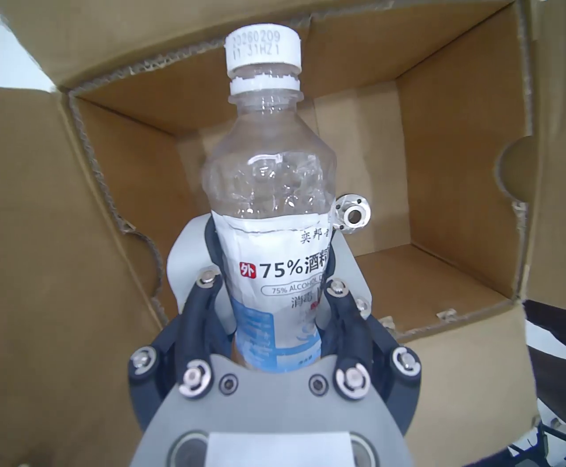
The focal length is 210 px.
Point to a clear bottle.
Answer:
[270,177]

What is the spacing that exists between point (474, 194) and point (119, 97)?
306 mm

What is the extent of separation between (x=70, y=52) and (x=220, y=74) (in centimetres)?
8.6

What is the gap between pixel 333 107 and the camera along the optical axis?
0.255 meters

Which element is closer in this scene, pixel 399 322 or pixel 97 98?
pixel 97 98

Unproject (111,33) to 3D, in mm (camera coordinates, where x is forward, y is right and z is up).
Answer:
(101, -88, 108)

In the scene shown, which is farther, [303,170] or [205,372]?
[303,170]

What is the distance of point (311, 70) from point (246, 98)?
137mm

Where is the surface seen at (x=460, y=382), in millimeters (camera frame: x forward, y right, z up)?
(187, 178, -141)

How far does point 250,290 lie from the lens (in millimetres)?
102

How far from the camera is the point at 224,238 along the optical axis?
98mm

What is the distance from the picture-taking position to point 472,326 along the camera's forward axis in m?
0.182

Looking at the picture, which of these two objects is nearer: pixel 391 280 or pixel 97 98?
pixel 97 98

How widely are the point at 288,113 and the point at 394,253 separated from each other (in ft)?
0.908

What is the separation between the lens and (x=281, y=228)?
87 millimetres

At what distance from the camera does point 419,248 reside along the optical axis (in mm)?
292

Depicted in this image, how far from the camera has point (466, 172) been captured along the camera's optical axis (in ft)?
0.630

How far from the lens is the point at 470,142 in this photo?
0.590 ft
